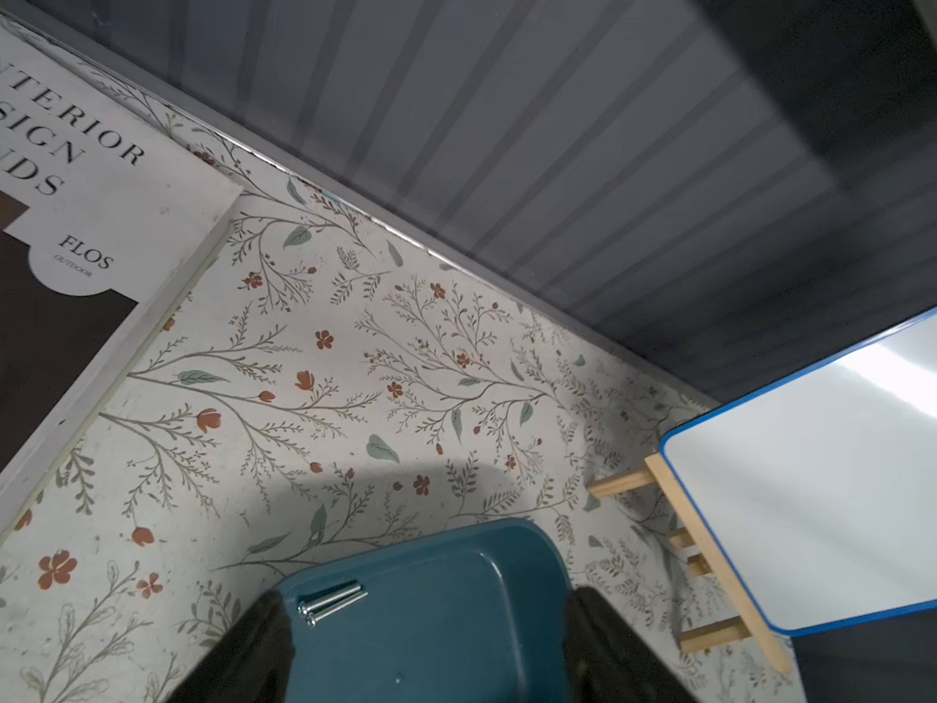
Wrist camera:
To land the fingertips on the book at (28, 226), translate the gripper 0.22 m to the left, 0.05 m up and 0.18 m forward.
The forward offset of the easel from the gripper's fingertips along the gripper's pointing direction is 0.18 m.
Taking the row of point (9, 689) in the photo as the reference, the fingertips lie above it.
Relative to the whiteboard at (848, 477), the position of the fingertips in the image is lower.
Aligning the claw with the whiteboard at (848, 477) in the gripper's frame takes 0.36 m to the right and 0.14 m down.
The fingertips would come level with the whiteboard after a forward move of 0.21 m.
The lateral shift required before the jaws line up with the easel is 0.30 m to the right.
